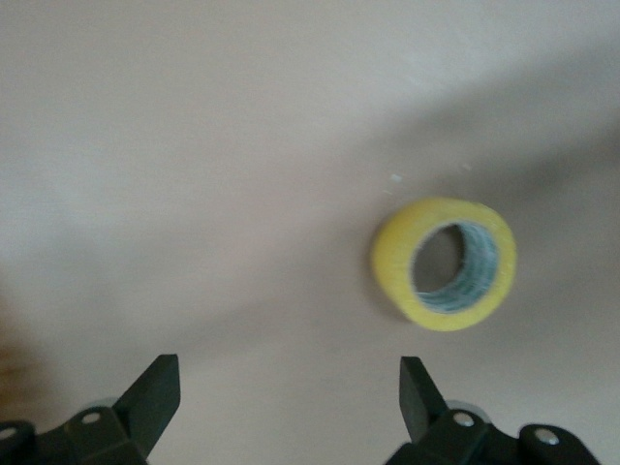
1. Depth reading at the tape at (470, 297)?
about 339 mm
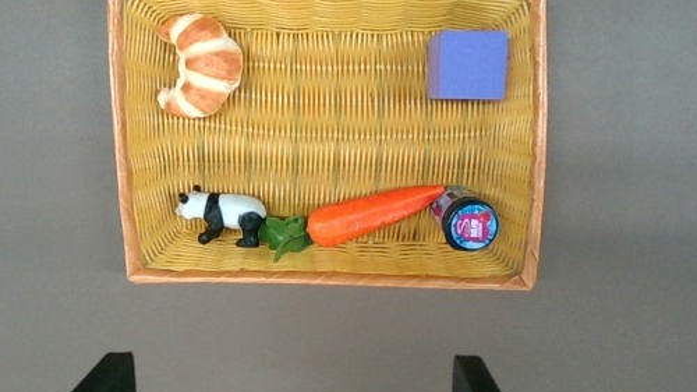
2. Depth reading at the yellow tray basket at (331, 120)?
about 554 mm
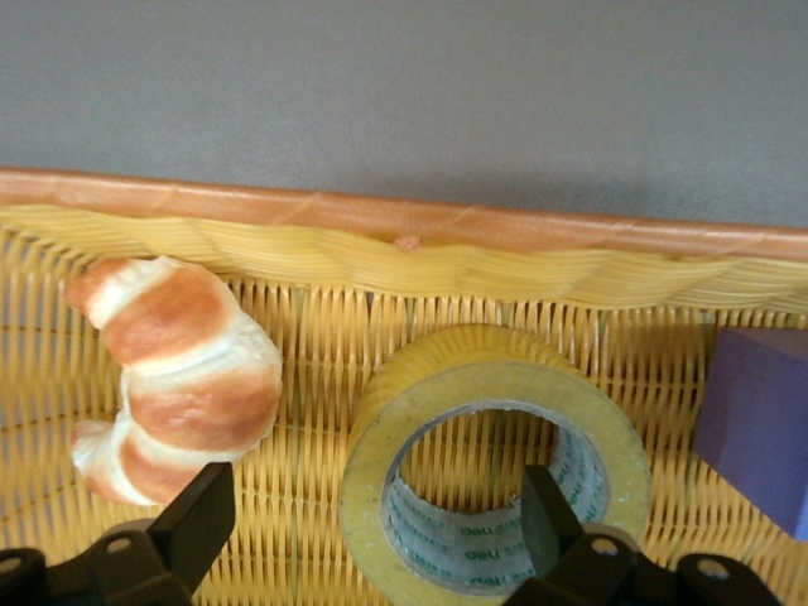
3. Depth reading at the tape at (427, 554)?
about 193 mm
